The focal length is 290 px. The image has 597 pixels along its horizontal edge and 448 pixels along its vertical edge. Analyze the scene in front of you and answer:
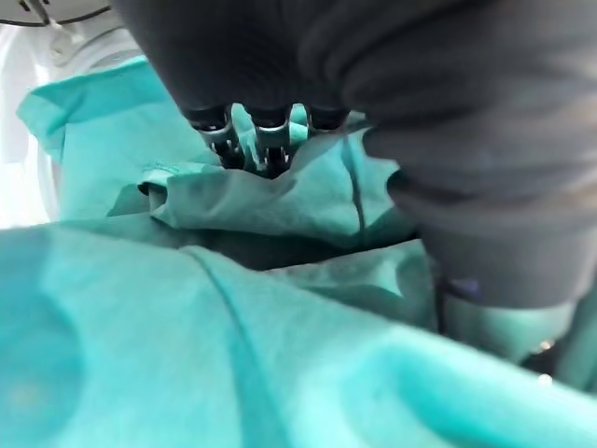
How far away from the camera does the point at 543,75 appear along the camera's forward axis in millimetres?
44

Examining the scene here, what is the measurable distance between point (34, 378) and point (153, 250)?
0.045 meters

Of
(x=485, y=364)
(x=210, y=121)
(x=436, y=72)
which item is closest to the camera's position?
(x=436, y=72)

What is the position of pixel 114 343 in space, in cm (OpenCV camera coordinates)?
(-5.4, 3.0, 8.4)

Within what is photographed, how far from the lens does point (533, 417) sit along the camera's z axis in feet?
0.214

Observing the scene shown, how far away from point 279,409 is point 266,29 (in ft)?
0.286

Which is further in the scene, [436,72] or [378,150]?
[378,150]

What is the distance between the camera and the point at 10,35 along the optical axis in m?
0.299

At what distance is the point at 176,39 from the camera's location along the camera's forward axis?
0.227 feet

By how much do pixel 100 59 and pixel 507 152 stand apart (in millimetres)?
409

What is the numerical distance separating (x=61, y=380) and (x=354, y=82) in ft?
0.338

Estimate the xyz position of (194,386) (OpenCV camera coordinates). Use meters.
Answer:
(-0.028, 0.038, 0.076)

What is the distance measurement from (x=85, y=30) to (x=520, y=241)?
428mm

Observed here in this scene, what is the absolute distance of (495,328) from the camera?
0.080m

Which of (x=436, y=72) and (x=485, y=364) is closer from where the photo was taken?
(x=436, y=72)

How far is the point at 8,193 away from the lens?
32.6 cm

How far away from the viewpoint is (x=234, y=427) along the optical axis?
2.76 inches

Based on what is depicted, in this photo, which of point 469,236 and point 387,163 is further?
point 387,163

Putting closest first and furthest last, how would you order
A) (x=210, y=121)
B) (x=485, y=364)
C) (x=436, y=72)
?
(x=436, y=72)
(x=485, y=364)
(x=210, y=121)

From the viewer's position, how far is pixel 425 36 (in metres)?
0.046

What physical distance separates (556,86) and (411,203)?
1.38 inches

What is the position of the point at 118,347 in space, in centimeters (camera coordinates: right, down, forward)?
(-5.2, 3.1, 8.3)

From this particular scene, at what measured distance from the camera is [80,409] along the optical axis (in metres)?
0.071
